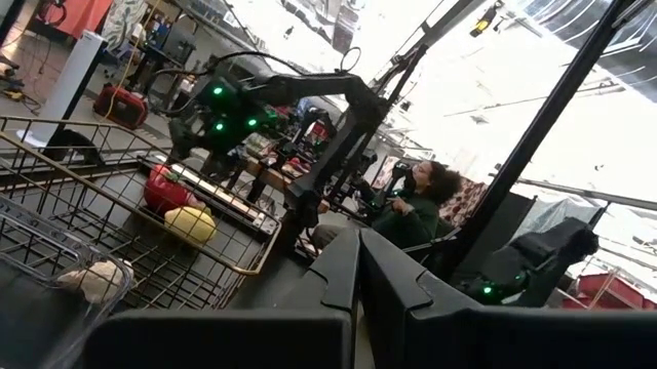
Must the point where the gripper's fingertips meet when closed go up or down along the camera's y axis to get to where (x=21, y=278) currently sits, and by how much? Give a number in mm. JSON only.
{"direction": "down", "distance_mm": 69}

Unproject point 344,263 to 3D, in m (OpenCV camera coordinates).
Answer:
(0.003, 0.018, 0.077)

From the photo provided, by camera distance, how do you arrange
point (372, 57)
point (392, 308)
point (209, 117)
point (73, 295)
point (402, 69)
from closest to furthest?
point (392, 308) < point (73, 295) < point (209, 117) < point (402, 69) < point (372, 57)

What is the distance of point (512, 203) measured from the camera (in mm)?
3313

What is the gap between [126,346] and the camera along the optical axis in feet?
0.115

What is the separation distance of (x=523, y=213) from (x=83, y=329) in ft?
11.618

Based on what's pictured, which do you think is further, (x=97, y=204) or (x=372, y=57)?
(x=372, y=57)

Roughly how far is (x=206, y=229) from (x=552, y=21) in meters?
2.797

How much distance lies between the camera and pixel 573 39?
235.2cm

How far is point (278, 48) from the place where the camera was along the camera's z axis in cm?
468.5

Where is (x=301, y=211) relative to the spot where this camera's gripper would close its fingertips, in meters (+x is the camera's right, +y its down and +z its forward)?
(-0.076, 0.036, 0.643)

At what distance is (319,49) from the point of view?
467.2 centimetres

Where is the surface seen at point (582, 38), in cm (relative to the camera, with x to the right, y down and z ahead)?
(178.1, -105.3, 232.0)

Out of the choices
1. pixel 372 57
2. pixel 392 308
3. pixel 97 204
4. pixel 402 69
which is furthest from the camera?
pixel 372 57

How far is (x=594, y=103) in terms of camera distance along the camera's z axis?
10.245ft

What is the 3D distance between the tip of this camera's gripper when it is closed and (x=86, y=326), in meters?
0.332

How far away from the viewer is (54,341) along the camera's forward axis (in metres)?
0.280

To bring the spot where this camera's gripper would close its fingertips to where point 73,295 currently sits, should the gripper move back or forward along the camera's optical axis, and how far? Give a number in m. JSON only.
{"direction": "forward", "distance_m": 0.221}

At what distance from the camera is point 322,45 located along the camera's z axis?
465.6cm

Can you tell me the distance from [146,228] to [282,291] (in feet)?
0.812

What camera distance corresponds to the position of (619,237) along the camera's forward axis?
3.600 metres

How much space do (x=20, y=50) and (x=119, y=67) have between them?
94.8cm

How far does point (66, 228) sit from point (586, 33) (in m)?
3.035

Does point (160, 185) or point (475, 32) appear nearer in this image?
point (160, 185)

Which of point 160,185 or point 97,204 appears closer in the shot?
point 97,204

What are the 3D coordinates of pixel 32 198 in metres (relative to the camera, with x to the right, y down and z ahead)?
(-0.391, 0.015, 0.431)

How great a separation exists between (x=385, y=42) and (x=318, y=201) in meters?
4.100
